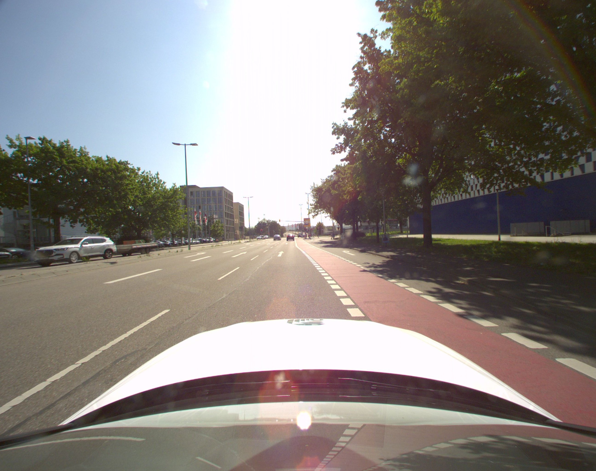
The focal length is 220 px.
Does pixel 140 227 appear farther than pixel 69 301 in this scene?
Yes

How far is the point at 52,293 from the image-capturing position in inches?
241

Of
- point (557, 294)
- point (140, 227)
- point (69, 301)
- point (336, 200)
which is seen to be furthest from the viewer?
point (140, 227)

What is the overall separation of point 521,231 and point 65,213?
4579 cm

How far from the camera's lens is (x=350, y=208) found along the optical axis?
33.1m

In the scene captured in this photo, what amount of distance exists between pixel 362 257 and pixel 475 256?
583cm

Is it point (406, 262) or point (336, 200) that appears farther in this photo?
point (336, 200)

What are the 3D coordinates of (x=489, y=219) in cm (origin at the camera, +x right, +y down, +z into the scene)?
(2265, -181, 2693)

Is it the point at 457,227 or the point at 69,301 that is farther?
the point at 457,227

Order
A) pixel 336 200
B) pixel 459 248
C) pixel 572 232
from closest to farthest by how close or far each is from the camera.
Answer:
1. pixel 459 248
2. pixel 572 232
3. pixel 336 200

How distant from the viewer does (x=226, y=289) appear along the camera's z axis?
6.29 meters

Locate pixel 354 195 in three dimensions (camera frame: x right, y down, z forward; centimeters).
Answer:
(655, -471, 2765)

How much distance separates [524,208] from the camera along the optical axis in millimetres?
22839

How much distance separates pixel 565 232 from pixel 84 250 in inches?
1512

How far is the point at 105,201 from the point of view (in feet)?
73.2

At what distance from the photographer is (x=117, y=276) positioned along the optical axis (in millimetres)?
8568

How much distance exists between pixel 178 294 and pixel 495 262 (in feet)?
40.2

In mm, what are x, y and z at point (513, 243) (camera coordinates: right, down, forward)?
(13745, 626, 14516)

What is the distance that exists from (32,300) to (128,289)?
6.15 feet

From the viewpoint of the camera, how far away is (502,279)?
21.1 ft

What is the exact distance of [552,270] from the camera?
718 cm

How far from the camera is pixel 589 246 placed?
11.0 m

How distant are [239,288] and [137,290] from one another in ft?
9.58
